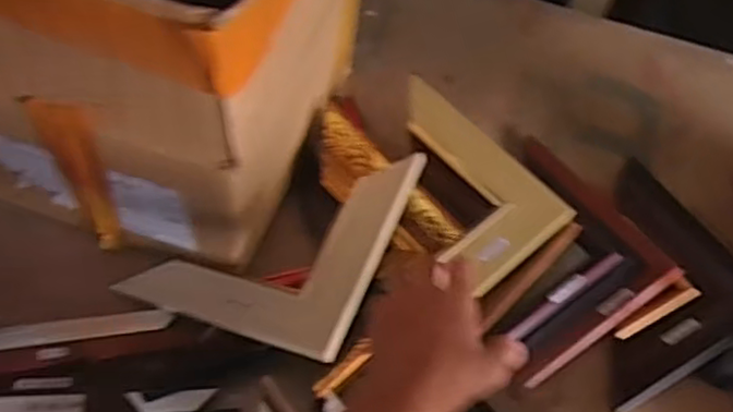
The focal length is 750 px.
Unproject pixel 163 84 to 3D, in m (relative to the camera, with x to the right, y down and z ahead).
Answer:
(-0.127, -0.076, 0.471)

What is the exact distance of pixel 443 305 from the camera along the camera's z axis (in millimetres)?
487

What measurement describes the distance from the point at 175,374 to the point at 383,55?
42.6 centimetres

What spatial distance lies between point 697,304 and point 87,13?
55.6 cm

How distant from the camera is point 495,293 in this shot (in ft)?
2.040

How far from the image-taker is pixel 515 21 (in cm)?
89.0

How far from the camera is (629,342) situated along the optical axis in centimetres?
65.6

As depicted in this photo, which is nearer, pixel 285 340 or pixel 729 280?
pixel 285 340

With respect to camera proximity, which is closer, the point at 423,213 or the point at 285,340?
the point at 285,340

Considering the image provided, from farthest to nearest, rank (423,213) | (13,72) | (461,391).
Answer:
(423,213)
(13,72)
(461,391)

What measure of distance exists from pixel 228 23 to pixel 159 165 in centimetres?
14.9

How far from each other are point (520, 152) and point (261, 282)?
0.323m

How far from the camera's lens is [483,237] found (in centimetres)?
64.2

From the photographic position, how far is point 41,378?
57.5 centimetres

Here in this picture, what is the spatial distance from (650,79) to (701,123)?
0.078 m

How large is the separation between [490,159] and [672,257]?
196 mm

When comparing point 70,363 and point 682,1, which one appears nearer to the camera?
point 70,363

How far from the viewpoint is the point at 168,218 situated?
603 mm

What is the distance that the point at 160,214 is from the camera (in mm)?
599

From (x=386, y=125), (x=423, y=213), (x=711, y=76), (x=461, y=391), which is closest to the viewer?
(x=461, y=391)

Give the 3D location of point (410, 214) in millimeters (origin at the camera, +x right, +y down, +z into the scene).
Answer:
(39, 7, 666)

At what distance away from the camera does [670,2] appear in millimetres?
1309

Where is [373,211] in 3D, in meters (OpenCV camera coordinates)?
(0.006, 0.005, 0.631)
